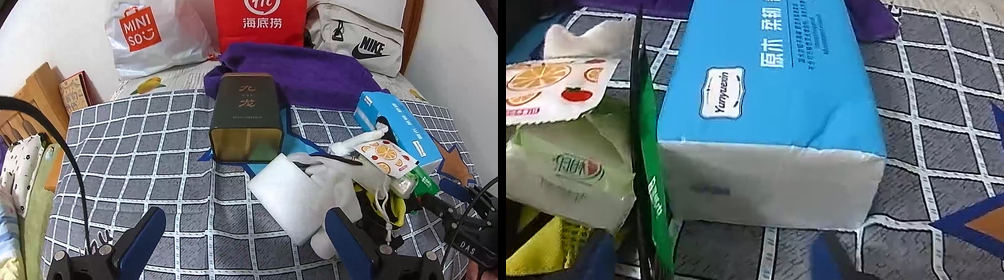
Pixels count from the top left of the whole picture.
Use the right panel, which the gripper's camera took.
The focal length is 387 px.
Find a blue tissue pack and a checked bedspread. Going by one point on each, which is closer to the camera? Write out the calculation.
Blue tissue pack: pixel (772, 113), depth ≈ 14.0 cm
Checked bedspread: pixel (988, 101), depth ≈ 22.3 cm
Depths: 14.0 < 22.3
Closer: blue tissue pack
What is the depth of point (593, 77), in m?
0.153
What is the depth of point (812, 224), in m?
0.167
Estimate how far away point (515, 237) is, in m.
0.139
